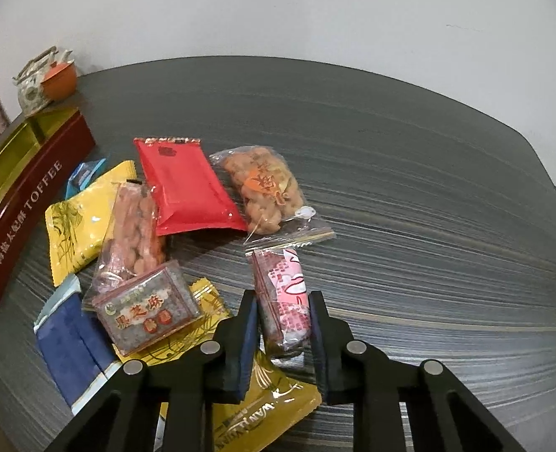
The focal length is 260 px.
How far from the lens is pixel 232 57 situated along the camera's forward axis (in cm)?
37.1

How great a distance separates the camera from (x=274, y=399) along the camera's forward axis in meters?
0.101

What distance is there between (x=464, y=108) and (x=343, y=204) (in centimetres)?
36.2

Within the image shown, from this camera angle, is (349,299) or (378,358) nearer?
(378,358)

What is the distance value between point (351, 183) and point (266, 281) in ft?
0.430

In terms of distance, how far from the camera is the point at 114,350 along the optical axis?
111 mm

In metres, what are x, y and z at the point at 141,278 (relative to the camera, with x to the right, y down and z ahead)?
(-0.070, 0.027, 0.118)

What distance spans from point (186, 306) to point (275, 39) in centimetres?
41.4

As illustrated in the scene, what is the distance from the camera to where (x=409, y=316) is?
0.145m

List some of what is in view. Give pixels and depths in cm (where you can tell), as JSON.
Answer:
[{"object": "red packet", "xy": [184, 187], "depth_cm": 16.3}, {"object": "blue packet", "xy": [71, 346]}, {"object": "dark red TOFFEE box", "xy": [29, 216]}, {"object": "black sesame packet", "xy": [146, 312], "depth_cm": 11.3}, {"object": "peanut bag", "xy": [134, 233], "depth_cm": 14.5}]

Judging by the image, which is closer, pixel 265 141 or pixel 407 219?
pixel 407 219

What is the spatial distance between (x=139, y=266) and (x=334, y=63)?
407 mm

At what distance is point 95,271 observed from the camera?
123mm

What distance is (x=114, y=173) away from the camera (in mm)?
179

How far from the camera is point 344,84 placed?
0.315 metres

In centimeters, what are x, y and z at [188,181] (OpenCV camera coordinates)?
(-6.2, -3.1, 17.0)

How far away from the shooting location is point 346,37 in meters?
0.317

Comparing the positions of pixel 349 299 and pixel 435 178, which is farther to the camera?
pixel 435 178
